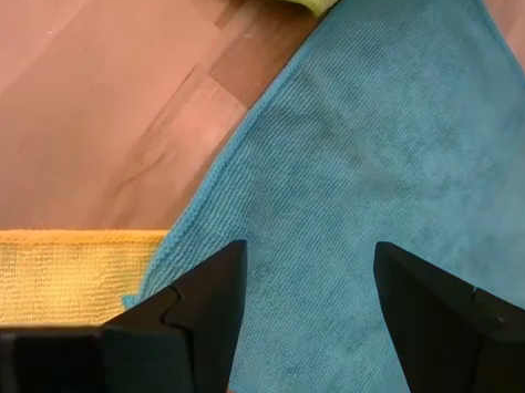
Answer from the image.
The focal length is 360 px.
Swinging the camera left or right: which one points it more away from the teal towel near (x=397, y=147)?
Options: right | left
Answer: left
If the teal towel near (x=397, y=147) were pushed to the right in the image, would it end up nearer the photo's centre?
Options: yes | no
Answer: no
